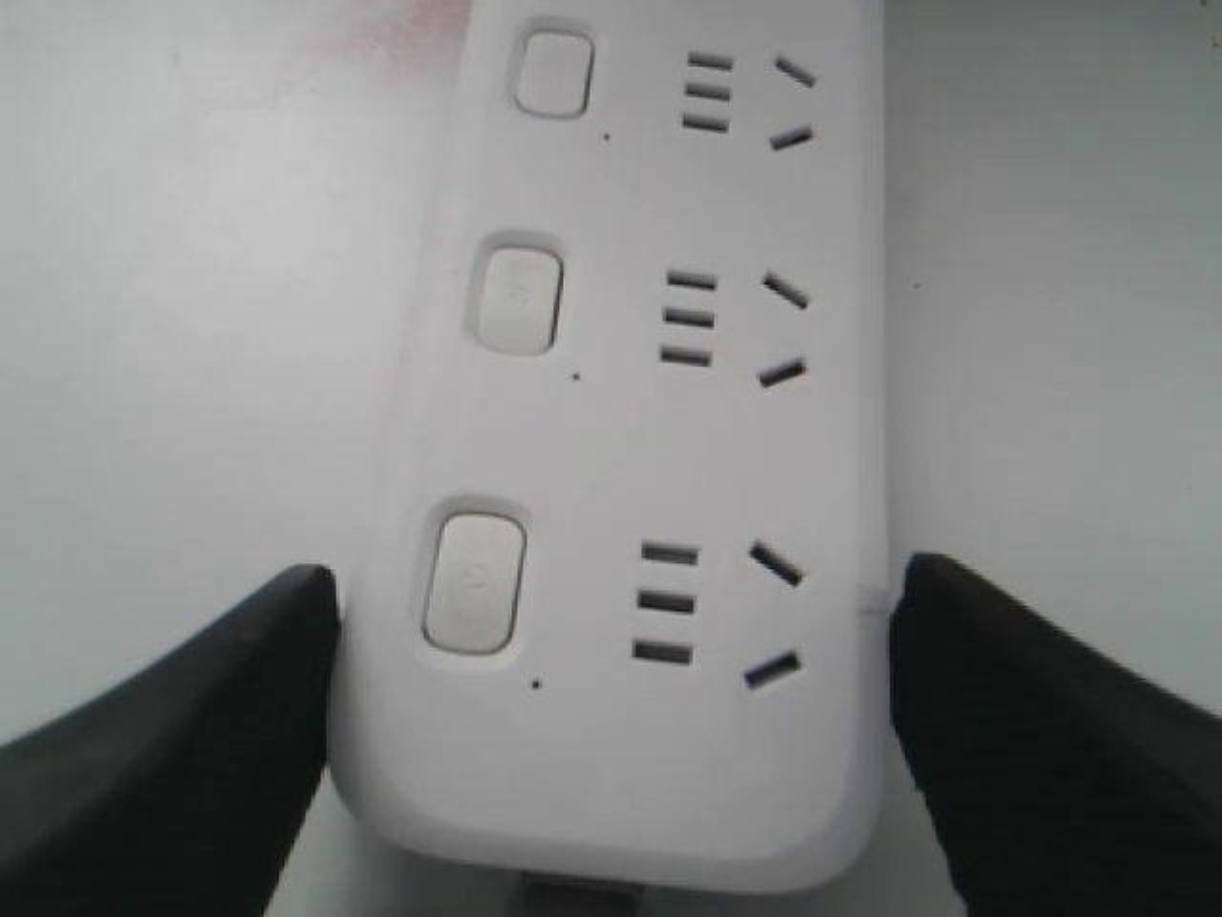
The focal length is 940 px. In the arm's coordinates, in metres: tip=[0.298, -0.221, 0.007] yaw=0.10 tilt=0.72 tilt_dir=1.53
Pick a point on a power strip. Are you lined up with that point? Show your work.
Power strip: pixel (608, 673)
Where the gripper would land if lowered vertically: (620, 666)
Offset right in the picture ≈ -0.003 m
Offset up in the picture ≈ -0.002 m
Picture right, in the arm's axes = (cos(yaw), sin(yaw)) = (cos(0.10), sin(0.10)) = (0.995, 0.100)
Picture up, in the arm's axes = (-sin(yaw), cos(yaw)) = (-0.100, 0.995)
Move = offset right × picture right + offset up × picture up = -0.003 × (0.995, 0.100) + (-0.002) × (-0.100, 0.995) = (-0.003, -0.002) m
Target = tip + move = (0.298, -0.221) + (-0.003, -0.002) = (0.295, -0.223) m
Distance to move = √((-0.003)² + (-0.002)²) = 0.004 m
Lined up (within 0.02 m)? 0.004 < 0.02, so yes
